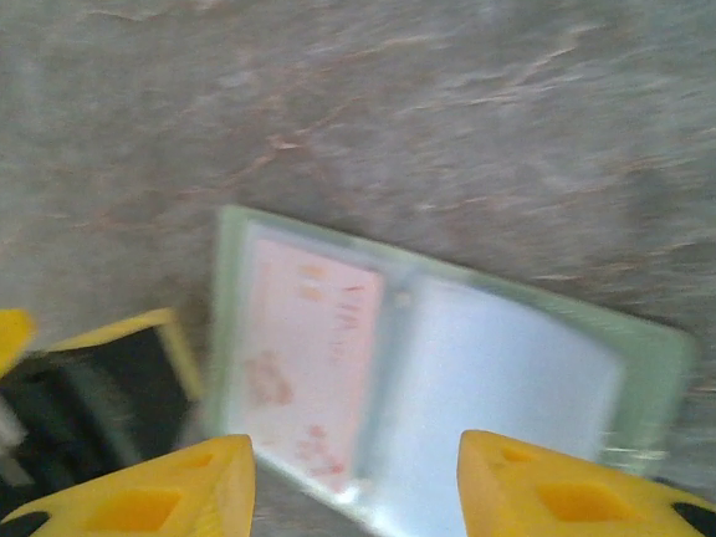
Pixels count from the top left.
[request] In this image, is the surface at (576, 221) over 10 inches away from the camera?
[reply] nope
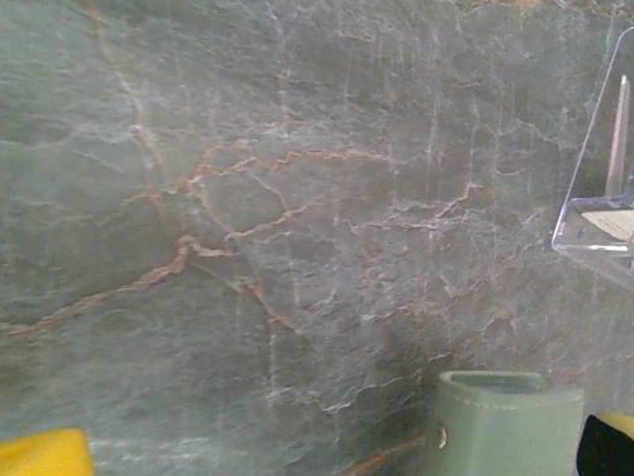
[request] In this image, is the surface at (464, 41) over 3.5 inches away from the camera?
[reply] yep
